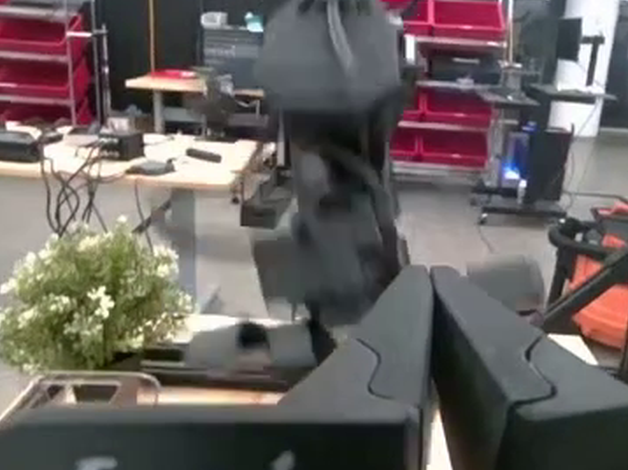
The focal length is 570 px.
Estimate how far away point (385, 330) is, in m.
0.077
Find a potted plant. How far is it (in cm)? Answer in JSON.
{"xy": [100, 304], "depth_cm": 57.4}
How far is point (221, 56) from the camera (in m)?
4.779
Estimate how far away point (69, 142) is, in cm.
210.9
